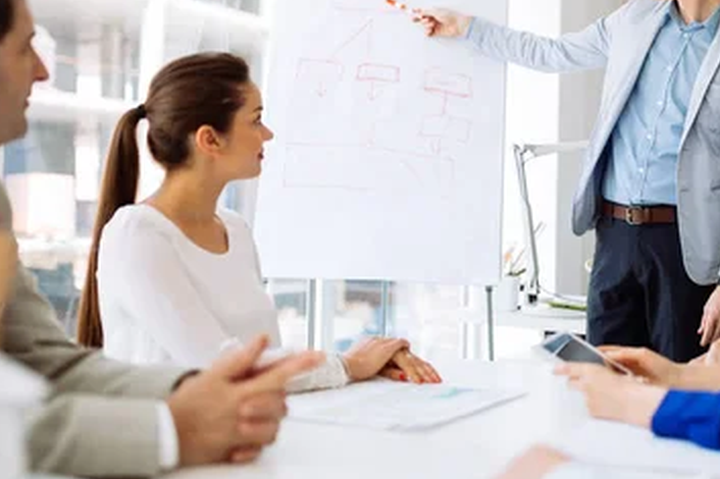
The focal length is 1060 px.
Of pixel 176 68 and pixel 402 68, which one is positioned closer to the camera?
pixel 176 68

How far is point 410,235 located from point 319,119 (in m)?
0.43

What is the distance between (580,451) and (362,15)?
2083mm

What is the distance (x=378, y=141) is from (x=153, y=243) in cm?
137

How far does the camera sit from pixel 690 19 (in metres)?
2.75

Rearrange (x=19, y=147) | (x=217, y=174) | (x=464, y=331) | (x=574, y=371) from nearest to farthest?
(x=574, y=371)
(x=217, y=174)
(x=19, y=147)
(x=464, y=331)

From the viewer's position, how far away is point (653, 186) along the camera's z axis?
2.73 meters

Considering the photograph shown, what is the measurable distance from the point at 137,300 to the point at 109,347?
16 cm

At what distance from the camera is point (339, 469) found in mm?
1170

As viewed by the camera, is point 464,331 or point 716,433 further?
point 464,331

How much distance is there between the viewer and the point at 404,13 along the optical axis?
3.12 m

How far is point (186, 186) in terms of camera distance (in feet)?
6.59

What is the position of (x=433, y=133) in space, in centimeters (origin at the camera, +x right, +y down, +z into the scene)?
(21, -31, 308)

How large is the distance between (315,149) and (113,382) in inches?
70.7

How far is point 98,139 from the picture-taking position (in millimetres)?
3262

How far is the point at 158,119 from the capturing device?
206 centimetres

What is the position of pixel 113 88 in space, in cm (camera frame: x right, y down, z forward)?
(-76, -47, 330)

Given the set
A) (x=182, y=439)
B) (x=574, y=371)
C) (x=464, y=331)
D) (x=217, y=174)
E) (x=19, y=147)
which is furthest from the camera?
(x=464, y=331)

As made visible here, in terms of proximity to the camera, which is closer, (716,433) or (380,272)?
(716,433)

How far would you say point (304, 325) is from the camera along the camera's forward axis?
4274mm

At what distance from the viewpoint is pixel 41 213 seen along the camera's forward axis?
3.11 metres

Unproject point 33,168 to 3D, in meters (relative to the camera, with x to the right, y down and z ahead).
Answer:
(-0.92, -0.20, 3.05)

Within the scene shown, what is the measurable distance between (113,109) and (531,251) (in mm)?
1483
